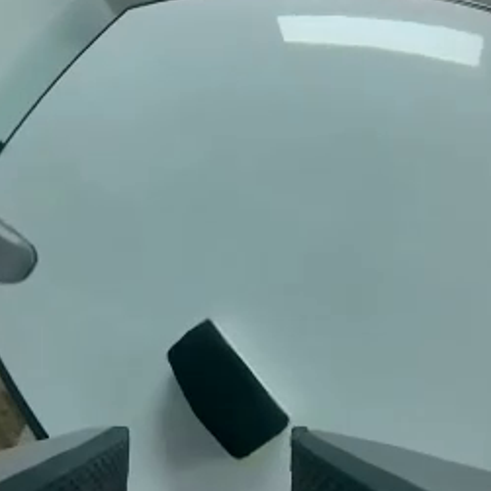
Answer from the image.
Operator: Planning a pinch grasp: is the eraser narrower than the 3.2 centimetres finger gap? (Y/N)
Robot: N
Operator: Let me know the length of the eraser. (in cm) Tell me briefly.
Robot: Maybe 10.4 centimetres.
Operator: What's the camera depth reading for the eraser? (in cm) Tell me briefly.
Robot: Approximately 21.6 centimetres.
